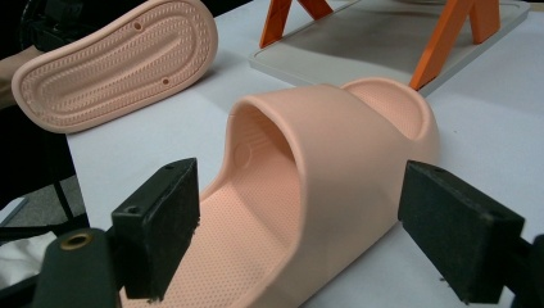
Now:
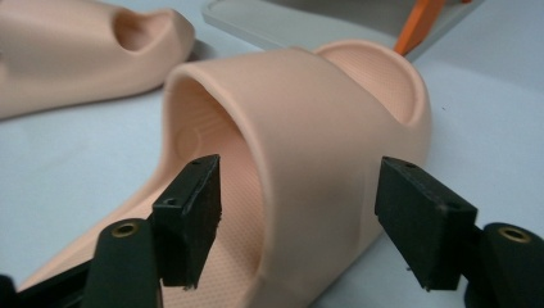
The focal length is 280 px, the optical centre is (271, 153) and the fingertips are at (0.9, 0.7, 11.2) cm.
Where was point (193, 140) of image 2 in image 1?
[246, 153]
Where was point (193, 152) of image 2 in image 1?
[245, 162]
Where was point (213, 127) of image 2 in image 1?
[261, 144]
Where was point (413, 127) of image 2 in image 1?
[420, 142]
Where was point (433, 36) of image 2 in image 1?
[446, 73]
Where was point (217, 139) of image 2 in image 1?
[263, 153]
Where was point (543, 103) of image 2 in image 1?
out of view
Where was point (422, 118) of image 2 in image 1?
[428, 135]
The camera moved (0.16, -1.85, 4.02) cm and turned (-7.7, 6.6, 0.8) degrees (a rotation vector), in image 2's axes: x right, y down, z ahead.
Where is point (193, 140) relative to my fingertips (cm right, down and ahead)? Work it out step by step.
In image 1: (246, 153)
Lens distortion: small
With the camera's turn undone = (246, 153) rotated by (7.7, -6.6, -0.8) degrees = (212, 115)
Shift in y = 115 - 140 = -25 px
Pixels from centre = 115 - 153 = -38 px
Depth = (focal length · move down - pixels from centre · move ahead) / shift = (280 · (-1.85) - (-38) · 4.02) / (-25) = (-518 - (-152.76)) / (-25) = -365.24 / (-25) = 14.6 cm
Right of the camera = (x - centre x) · depth / focal length = (193 - 271) · 14.6 / 280 = -4.1 cm
Down from the camera = (y - centre y) · depth / focal length = (140 - 153) · 14.6 / 280 = -0.7 cm
From the fingertips = (right, down, depth) - fingertips = (-4.1, -0.7, 14.6) - (0.9, 0.7, 11.2) = (-5.0, -1.4, 3.4) cm
Between the fingers? no
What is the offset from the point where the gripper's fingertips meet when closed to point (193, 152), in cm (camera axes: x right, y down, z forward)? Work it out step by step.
In image 1: (245, 162)
Lens distortion: small
With the camera's turn undone = (245, 162) rotated by (7.7, -6.6, -0.8) degrees = (212, 125)
Shift in y = 125 - 152 = -27 px
Pixels from centre = 125 - 153 = -28 px
Depth = (focal length · move down - pixels from centre · move ahead) / shift = (280 · (-1.85) - (-28) · 4.02) / (-27) = (-518 - (-112.56)) / (-27) = -405.44 / (-27) = 15.0 cm
Right of the camera = (x - centre x) · depth / focal length = (193 - 271) · 15.0 / 280 = -4.2 cm
Down from the camera = (y - centre y) · depth / focal length = (152 - 153) · 15.0 / 280 = -0.1 cm
From the fingertips = (right, down, depth) - fingertips = (-4.2, -0.1, 15.0) - (0.9, 0.7, 11.2) = (-5.1, -0.8, 3.8) cm
Between the fingers? no
